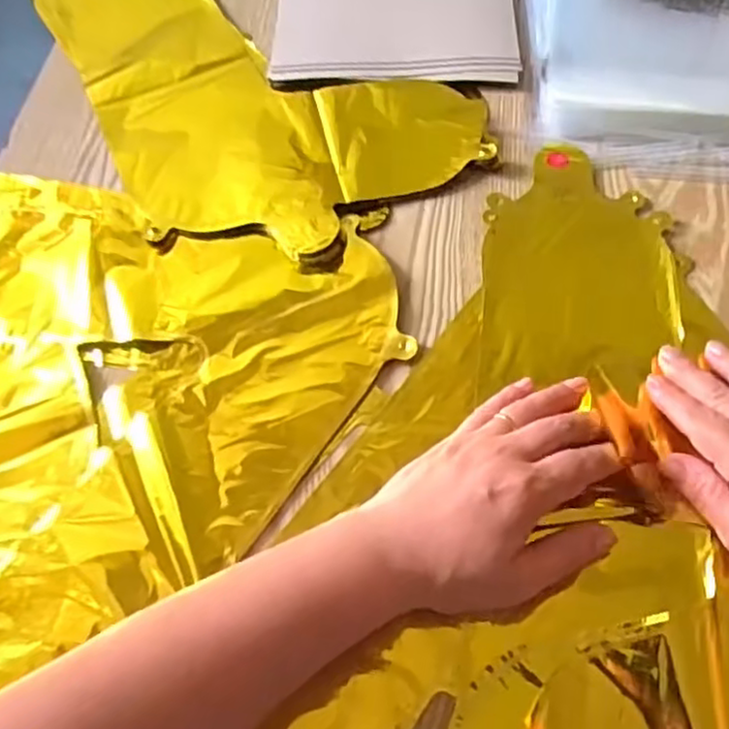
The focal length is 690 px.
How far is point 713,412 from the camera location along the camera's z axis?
1.155ft

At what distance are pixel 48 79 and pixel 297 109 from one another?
0.22m

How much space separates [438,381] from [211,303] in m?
0.16

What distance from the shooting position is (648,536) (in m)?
0.35

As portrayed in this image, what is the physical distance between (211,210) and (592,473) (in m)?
0.31

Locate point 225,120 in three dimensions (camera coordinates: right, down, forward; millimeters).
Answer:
(-106, -188, 537)

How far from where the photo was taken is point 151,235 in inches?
18.85

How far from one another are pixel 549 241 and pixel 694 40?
0.22 m

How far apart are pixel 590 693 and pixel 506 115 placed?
39.3cm

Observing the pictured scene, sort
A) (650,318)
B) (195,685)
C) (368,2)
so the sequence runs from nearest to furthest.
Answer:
(195,685), (650,318), (368,2)

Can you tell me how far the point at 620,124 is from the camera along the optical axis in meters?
0.49

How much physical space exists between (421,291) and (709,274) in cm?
18.5

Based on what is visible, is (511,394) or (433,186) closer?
(511,394)

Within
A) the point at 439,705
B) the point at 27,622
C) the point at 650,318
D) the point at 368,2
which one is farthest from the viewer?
the point at 368,2

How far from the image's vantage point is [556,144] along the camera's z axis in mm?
487

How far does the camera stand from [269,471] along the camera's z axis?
1.291 feet

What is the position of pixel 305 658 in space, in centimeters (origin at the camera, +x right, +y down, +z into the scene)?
(-2.5, 12.7, 30.7)

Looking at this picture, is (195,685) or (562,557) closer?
(195,685)

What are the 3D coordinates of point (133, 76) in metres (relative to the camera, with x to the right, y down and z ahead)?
(-0.186, -0.234, 0.572)

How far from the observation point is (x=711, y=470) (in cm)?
34.0

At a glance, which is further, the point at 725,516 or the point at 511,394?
the point at 511,394

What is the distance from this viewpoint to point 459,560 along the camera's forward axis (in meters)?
0.32

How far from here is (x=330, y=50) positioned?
1.838 ft
